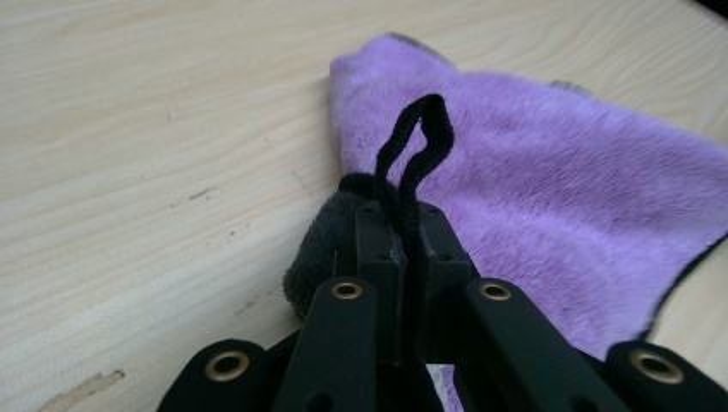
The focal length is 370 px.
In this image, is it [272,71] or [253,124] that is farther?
[272,71]

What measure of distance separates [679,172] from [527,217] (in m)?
0.086

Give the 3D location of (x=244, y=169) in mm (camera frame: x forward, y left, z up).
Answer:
(187, 60, 19)

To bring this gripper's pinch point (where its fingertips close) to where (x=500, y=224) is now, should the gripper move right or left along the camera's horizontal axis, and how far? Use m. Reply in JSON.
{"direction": "right", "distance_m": 0.058}

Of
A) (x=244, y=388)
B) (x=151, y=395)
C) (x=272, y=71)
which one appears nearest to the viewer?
(x=244, y=388)

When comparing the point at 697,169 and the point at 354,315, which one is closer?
the point at 354,315

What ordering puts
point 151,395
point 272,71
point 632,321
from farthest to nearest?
point 272,71 → point 632,321 → point 151,395

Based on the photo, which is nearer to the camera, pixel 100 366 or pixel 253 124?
pixel 100 366

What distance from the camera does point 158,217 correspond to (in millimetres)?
164

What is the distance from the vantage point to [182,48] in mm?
228

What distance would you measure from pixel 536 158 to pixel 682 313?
0.353 feet

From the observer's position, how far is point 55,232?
0.152m

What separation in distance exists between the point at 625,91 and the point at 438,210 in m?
0.284

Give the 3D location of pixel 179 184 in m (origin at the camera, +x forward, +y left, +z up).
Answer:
(0.175, 0.087, 0.010)

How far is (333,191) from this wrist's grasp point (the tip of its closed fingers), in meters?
0.082

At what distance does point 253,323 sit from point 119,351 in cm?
4.7

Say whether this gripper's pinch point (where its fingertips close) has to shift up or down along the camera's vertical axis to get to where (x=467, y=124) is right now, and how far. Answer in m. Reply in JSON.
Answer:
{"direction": "up", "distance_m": 0.050}

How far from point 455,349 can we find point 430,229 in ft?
0.093

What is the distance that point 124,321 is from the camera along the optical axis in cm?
13.9

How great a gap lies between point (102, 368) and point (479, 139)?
186mm

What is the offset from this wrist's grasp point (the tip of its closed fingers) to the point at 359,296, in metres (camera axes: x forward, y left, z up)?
(-0.043, 0.010, -0.010)

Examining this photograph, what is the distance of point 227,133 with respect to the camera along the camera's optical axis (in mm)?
198

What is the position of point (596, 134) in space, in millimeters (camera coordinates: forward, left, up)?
(192, -121, 37)

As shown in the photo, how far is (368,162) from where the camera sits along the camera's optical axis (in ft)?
0.574

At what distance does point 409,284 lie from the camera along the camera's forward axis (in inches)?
3.58

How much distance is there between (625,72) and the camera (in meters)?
0.316

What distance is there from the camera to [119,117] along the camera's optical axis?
0.190m
